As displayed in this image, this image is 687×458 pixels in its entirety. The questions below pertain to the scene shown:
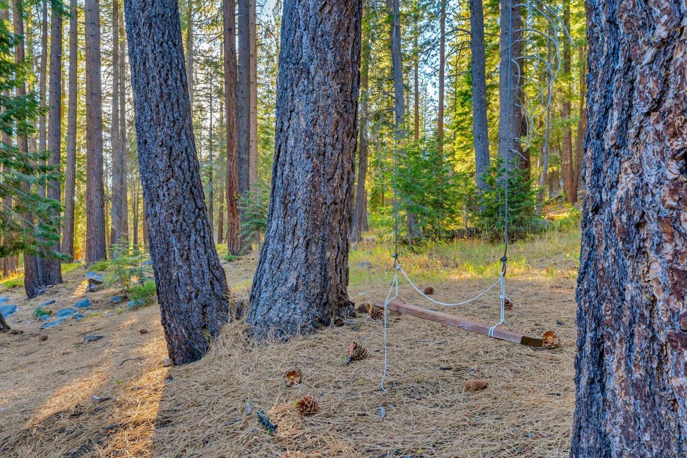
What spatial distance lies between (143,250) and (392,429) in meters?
5.72

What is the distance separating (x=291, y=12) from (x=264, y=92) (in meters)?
13.7

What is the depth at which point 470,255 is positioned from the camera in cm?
601

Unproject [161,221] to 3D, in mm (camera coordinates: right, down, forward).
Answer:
(-1379, -56, 2999)

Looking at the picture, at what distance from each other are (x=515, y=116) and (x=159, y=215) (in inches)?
282

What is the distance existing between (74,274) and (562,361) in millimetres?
10214

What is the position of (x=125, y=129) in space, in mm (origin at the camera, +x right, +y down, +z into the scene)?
(-8476, -3872, 15412)

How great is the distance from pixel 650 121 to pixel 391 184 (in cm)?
574

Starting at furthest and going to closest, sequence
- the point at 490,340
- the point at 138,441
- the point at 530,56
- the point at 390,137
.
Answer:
the point at 390,137, the point at 530,56, the point at 490,340, the point at 138,441

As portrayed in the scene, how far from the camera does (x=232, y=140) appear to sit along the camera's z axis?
8.76m

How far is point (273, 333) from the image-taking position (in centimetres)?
296

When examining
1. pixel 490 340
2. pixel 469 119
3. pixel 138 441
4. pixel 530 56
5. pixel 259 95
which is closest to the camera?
pixel 138 441

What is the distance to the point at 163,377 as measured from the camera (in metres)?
2.70

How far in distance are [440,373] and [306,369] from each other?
81cm

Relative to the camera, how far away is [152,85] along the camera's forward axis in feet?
9.72

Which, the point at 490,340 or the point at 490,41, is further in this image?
the point at 490,41

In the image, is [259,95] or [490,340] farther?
[259,95]

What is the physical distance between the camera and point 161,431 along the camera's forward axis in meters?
1.98

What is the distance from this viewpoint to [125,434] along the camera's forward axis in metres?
1.97

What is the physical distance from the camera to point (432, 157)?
6.94 m

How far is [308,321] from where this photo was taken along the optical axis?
3.00 m

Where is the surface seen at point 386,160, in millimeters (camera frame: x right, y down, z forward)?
(904, -1463, 8656)

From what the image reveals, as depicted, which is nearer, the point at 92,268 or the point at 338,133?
the point at 338,133
